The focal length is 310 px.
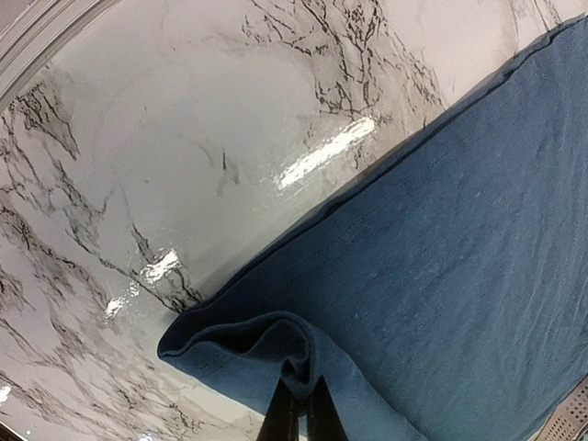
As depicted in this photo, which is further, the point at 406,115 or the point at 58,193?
the point at 406,115

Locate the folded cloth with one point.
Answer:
[277, 344]

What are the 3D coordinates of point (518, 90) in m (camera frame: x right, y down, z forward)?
(0.132, -0.082, 0.143)

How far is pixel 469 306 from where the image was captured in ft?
0.617

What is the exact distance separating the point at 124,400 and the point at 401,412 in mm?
209

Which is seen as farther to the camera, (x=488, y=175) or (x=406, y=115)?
(x=488, y=175)

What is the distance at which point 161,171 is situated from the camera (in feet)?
0.383

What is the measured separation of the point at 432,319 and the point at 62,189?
0.709ft

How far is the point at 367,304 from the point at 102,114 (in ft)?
0.518

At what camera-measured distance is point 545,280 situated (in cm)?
21.3

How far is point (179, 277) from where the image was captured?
0.440 ft

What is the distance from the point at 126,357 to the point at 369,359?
0.476 ft

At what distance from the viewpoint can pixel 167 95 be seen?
4.23 inches

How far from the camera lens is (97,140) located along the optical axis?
105 millimetres

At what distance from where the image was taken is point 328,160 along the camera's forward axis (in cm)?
13.2

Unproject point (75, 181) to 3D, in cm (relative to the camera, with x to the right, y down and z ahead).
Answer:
(-9.6, -1.9, 10.8)

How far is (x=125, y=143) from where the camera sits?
0.109 meters

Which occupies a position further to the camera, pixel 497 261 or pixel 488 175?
pixel 497 261
